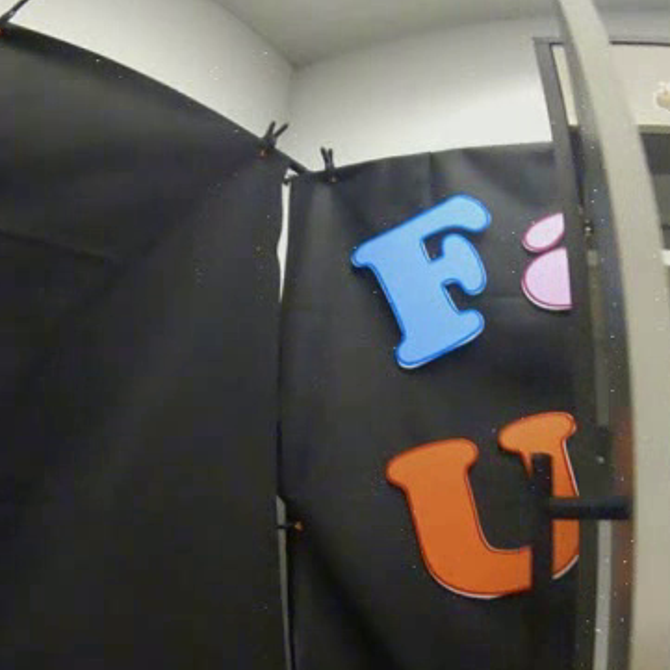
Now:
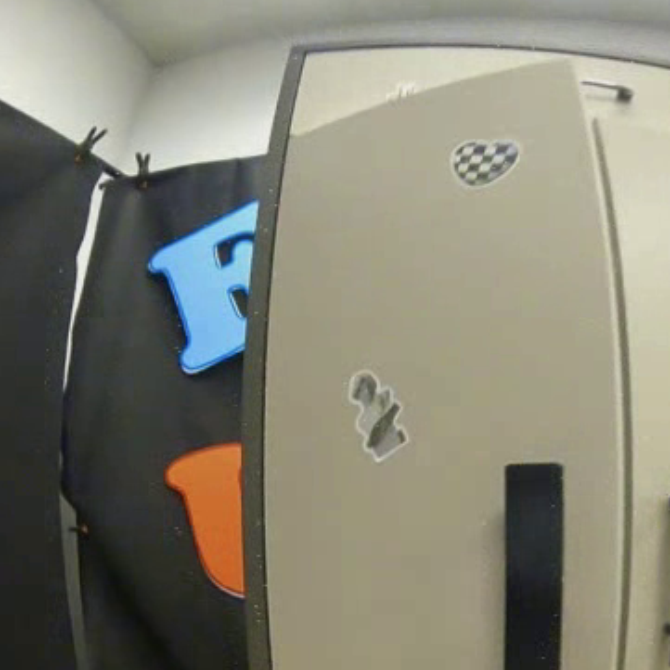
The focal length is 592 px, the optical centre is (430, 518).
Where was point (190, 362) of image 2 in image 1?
[406, 357]
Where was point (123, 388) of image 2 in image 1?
[336, 383]
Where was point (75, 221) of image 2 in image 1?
[269, 214]
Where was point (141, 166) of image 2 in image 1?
[327, 160]
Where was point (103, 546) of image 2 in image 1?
[317, 544]
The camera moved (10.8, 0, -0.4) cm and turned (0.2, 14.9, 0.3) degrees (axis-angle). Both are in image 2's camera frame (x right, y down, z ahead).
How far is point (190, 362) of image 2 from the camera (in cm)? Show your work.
Match in image 1: (406, 357)
Lens distortion: too large to triangulate
Estimated depth ≈ 78.7 cm
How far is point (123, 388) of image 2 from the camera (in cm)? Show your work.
Match in image 1: (336, 383)
Lens distortion: too large to triangulate
Estimated depth ≈ 77.6 cm
